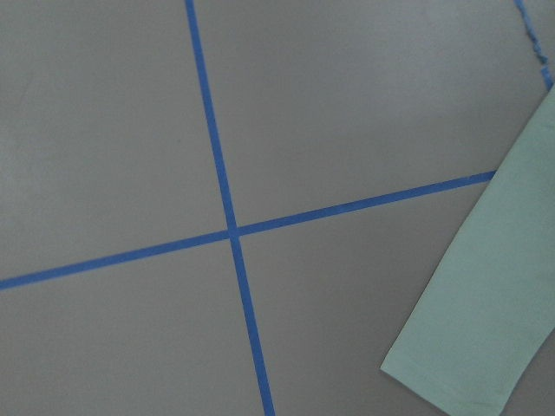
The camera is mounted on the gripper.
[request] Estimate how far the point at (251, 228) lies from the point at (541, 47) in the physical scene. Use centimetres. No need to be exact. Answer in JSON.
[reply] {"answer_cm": 42}
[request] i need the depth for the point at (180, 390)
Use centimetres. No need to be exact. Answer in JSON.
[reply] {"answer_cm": 40}
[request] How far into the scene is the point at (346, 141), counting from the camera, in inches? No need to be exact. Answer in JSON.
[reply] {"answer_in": 18}
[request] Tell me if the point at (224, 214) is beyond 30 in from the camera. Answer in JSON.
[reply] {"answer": false}
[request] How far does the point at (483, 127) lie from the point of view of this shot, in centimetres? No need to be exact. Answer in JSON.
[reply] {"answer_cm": 46}
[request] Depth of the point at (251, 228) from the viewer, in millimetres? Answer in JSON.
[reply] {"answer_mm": 431}
